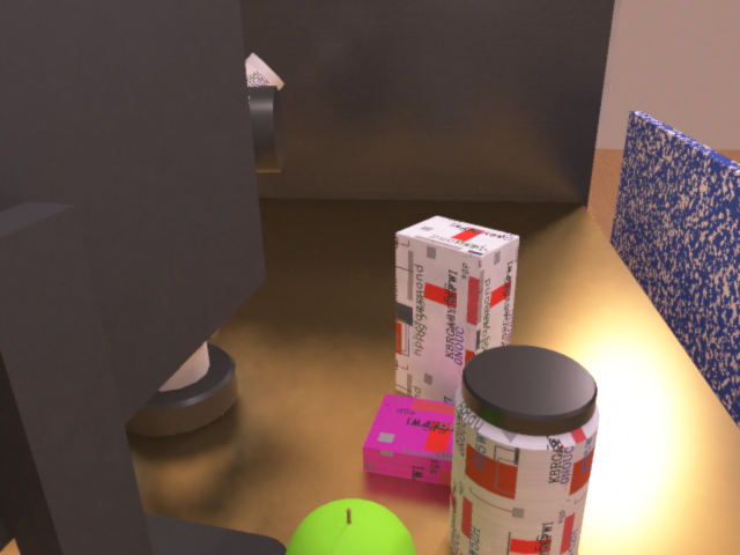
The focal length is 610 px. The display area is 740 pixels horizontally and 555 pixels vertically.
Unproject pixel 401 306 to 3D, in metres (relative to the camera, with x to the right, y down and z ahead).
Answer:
(0.030, 0.028, 0.575)

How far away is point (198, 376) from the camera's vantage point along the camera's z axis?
57.7 centimetres

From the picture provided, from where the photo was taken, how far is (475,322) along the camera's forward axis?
1.705ft

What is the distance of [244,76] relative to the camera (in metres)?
0.47

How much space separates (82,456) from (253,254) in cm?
25.3

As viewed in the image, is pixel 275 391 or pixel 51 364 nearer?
pixel 51 364

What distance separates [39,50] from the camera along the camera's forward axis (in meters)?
0.27

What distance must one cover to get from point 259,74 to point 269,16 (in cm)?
31.9

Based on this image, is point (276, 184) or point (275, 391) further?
point (276, 184)

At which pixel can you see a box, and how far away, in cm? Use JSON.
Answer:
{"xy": [412, 439], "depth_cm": 50.6}

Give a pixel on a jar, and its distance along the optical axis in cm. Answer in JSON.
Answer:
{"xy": [522, 452], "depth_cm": 35.1}

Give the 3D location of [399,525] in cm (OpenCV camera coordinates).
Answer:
(1.8, 15.2, 37.4)

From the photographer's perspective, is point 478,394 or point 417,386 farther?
point 417,386

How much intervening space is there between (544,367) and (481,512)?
10.0 centimetres

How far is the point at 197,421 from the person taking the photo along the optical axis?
21.97 inches

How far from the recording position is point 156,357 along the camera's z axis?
1.251 feet

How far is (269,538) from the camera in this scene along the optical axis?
0.43m

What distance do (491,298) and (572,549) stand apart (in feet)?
0.68

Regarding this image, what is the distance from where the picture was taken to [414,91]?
1.13 metres
